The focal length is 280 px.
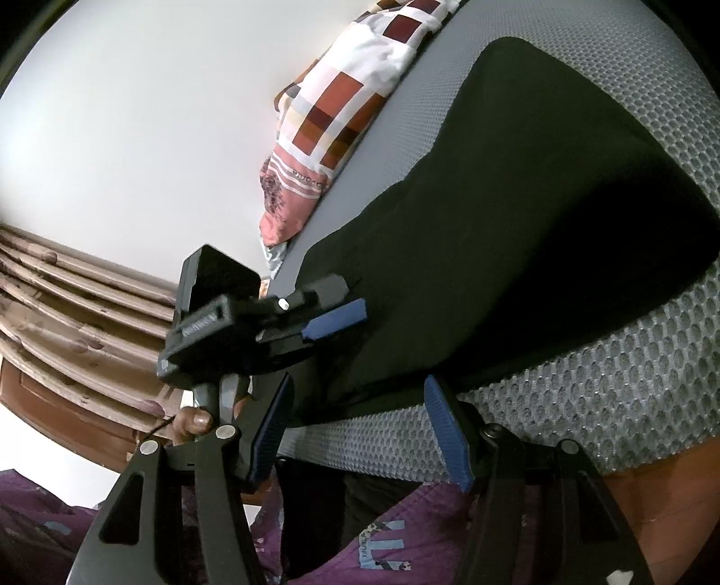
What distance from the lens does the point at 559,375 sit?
0.252 ft

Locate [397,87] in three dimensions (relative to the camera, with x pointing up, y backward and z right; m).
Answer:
(0.348, -0.338, 0.063)

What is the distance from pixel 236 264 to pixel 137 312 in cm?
114.8

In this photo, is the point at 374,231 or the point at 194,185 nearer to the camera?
the point at 374,231

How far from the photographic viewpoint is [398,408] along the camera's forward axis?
15.5 cm

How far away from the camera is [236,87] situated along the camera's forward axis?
1.456ft

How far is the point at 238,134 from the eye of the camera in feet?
1.829

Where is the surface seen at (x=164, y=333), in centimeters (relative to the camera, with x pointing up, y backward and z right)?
(-12.2, -100.1, -85.8)

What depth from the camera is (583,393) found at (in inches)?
2.57

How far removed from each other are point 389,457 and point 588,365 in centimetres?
12.0

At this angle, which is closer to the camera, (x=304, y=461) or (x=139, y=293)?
(x=304, y=461)

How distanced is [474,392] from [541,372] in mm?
34

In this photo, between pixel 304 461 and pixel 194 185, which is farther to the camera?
pixel 194 185

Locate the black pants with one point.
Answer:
(518,234)

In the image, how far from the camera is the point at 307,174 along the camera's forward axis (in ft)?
1.563

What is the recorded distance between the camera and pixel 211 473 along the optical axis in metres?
0.056

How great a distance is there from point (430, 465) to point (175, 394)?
1.207m

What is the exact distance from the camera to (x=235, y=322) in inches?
5.43
